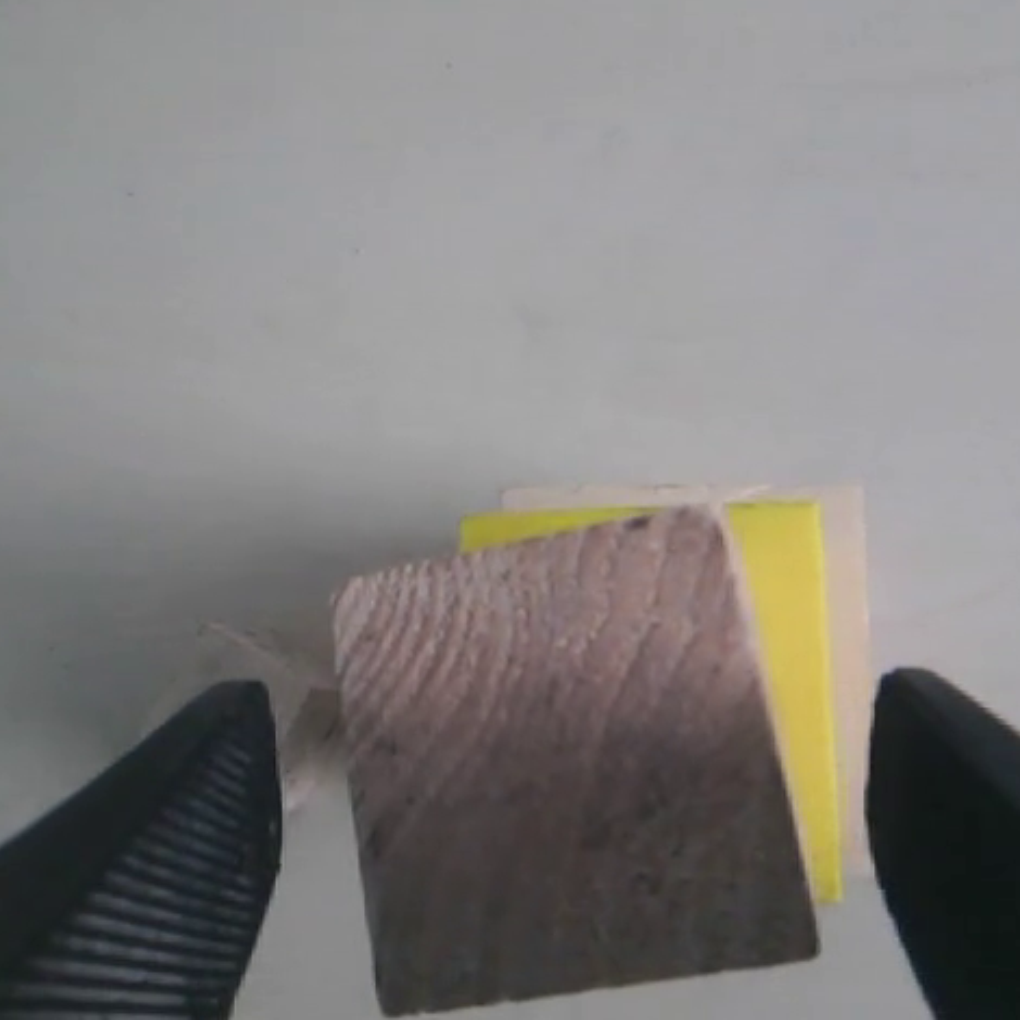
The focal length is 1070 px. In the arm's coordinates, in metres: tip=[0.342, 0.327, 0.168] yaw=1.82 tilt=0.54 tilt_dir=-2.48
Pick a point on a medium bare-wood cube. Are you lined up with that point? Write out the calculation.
Medium bare-wood cube: pixel (571, 808)
Spot straight below the gripper: (574, 757)
Error right in the image ≈ 0.000 m
Error up in the image ≈ -0.005 m
Image right, in the arm's axes = (cos(yaw), sin(yaw)) = (cos(1.82), sin(1.82)) = (-0.247, 0.969)
Image up, in the arm's axes = (-sin(yaw), cos(yaw)) = (-0.969, -0.247)
Move = error right × image right + error up × image up = 0.000 × (-0.247, 0.969) + (-0.005) × (-0.969, -0.247) = (0.005, 0.001) m
Target = tip + move = (0.342, 0.327) + (0.005, 0.001) = (0.347, 0.328) m
Distance to move = √(0.005² + 0.001²) = 0.005 m
Lined up (within 0.02 m)? 0.005 < 0.02, so yes
